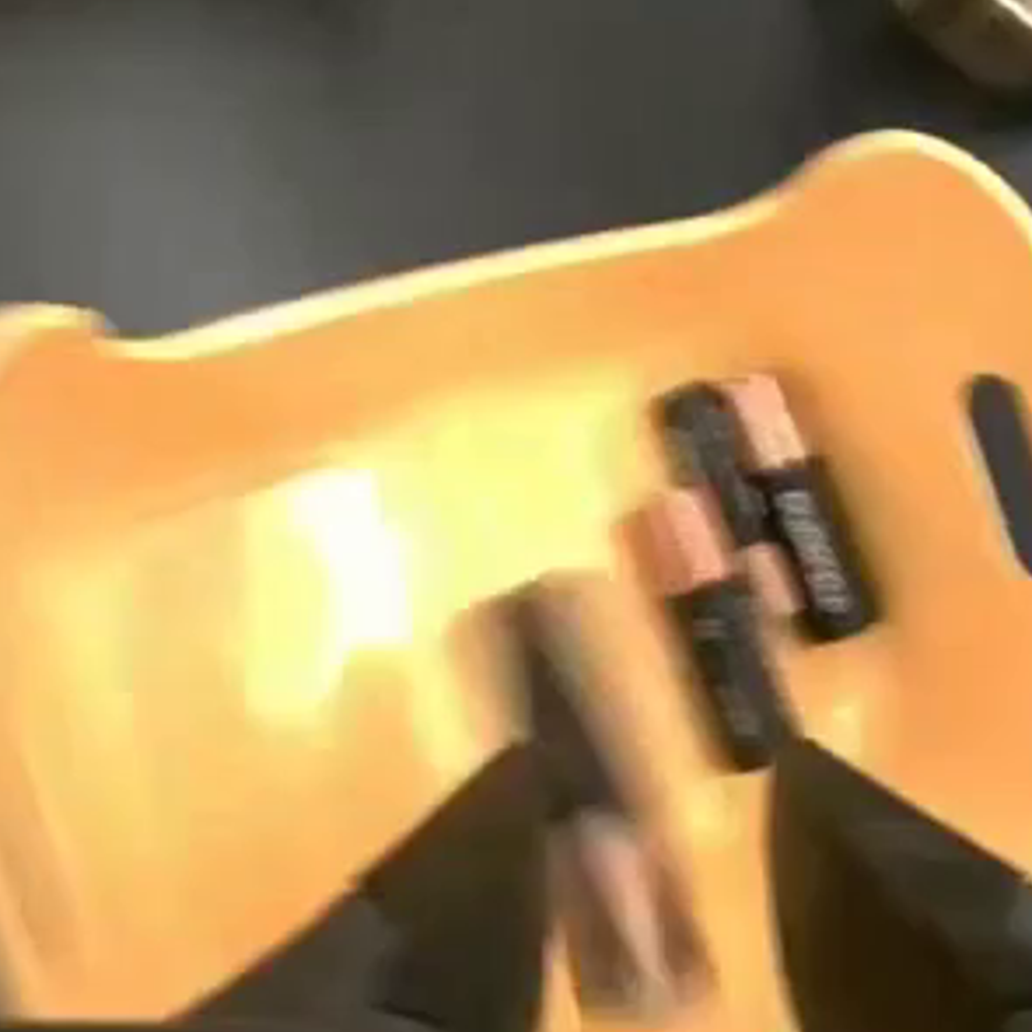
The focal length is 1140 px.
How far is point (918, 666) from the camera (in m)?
0.18
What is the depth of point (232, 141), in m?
0.18
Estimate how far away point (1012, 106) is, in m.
0.24
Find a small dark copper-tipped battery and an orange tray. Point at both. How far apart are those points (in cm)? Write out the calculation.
Small dark copper-tipped battery: at (792, 477), depth ≈ 18.0 cm
Orange tray: at (194, 526), depth ≈ 16.2 cm
Offset in the image plane ≈ 9.0 cm
Depth offset = 18.0 − 16.2 = 1.8 cm
Straight-line distance = √(offset in the image plane² + depth offset²) = √(9.0² + 1.8²) = 9.2 cm
